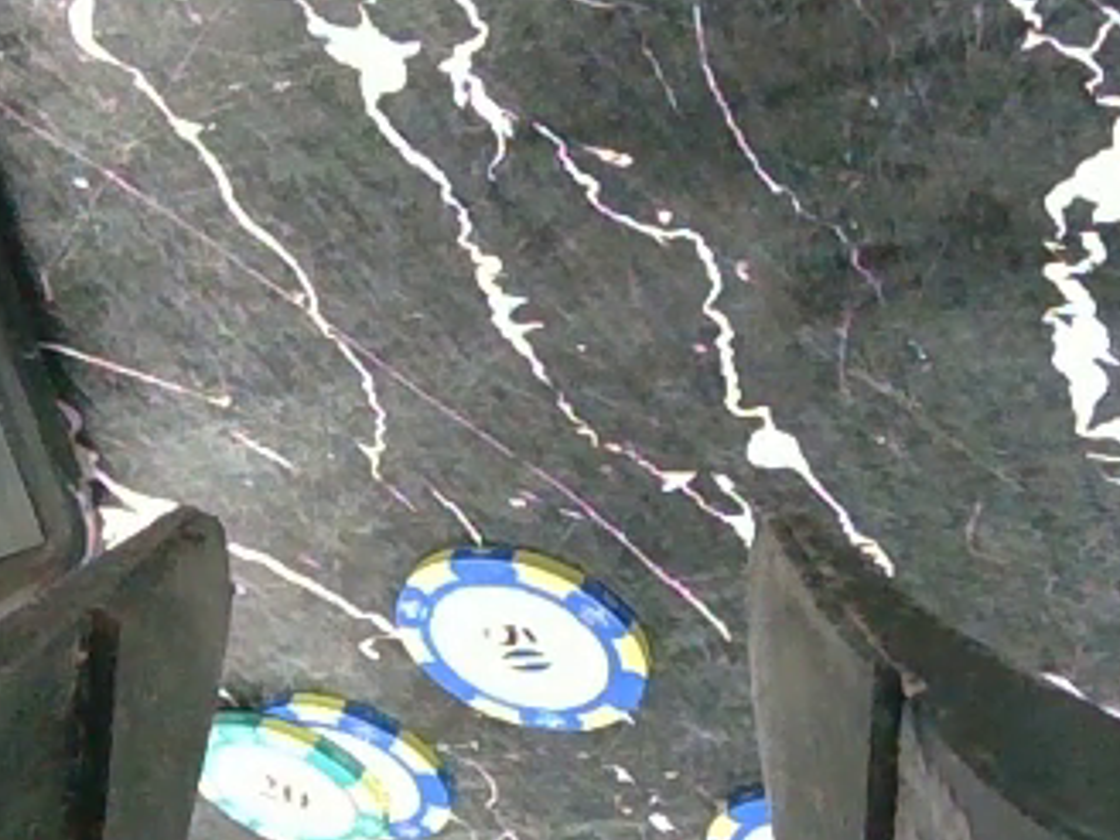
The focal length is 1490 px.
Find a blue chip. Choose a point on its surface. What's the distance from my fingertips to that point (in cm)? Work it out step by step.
Where the fingertips would meet: at (477, 542), depth: about 14.9 cm
Blue chip: at (527, 643), depth: about 22.3 cm
Forward = object depth - fingertip depth = 22.3 - 14.9 = 7.4 cm
Right of the fingertips: about 0.4 cm
Down from the fingertips: about 2.4 cm
Straight-line distance = sqrt(forward^2 + right^2 + down^2) = sqrt(7.4^2 + 0.4^2 + 2.4^2) = 7.8 cm
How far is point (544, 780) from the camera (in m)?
0.25
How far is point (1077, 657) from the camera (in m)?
0.20
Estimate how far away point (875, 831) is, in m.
0.09
